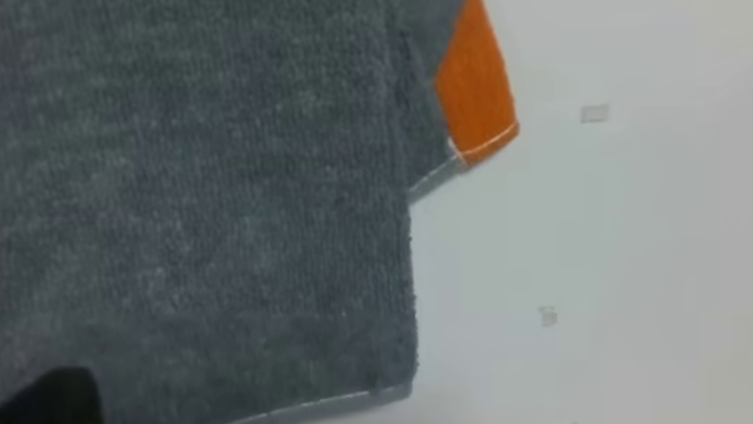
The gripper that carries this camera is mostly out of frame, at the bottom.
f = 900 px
**Left of the end effector or right of it, where's the towel at (180, 135)?**
left

**How far forward of the tool tip is the towel at (180, 135), along the tool axis? Use centimetres. Roughly is fine.**
12

